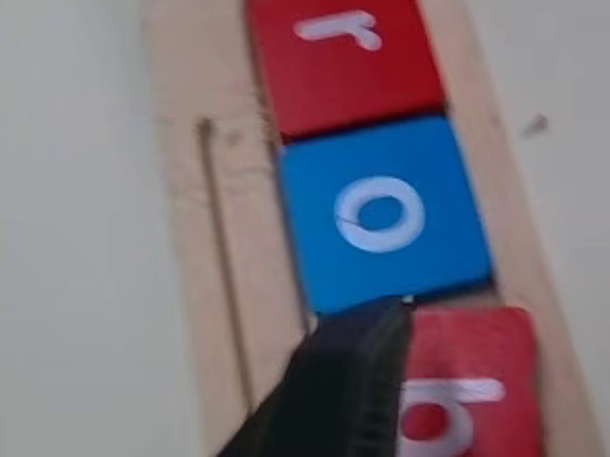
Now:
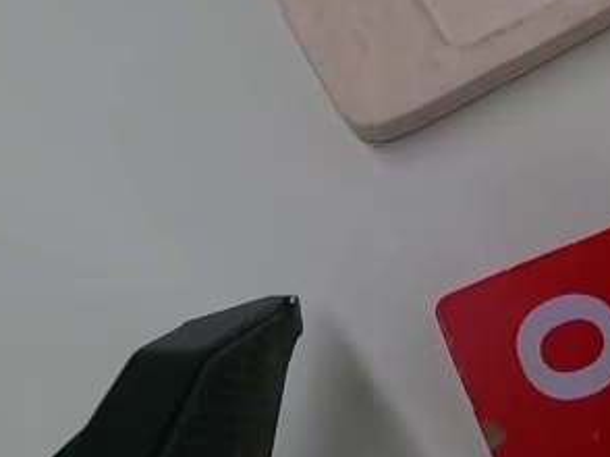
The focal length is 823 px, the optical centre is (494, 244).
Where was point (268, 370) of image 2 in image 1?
on the gripper
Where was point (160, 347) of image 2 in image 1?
on the gripper
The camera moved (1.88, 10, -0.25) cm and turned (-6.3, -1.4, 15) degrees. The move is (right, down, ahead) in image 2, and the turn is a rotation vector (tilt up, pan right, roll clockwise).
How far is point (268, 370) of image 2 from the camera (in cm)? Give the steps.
In image 1: it moves with the camera, so can't triangulate
Depth by eye: about 9.2 cm
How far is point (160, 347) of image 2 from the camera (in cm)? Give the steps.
In image 1: it moves with the camera, so can't triangulate
Depth by eye: about 7.6 cm
